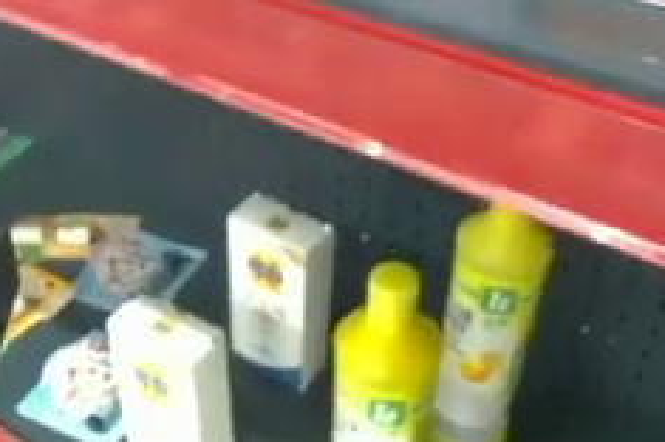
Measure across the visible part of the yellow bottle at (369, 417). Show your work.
Physical size: about 5.0 cm
Endpoints: (335, 416), (426, 419)
Size in the image = sqrt((426 - 335)^2 + (419 - 416)^2) = 91 px
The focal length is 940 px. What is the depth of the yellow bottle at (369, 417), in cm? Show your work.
Depth = focal length * physical size / size in the image = 940 * 5.0 / 91 = 51.6 cm
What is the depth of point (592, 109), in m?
0.27
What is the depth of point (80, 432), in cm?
69.9
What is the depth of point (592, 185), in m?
0.27
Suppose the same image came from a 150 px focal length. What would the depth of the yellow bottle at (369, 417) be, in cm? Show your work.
Depth = focal length * physical size / size in the image = 150 * 5.0 / 91 = 8.2 cm
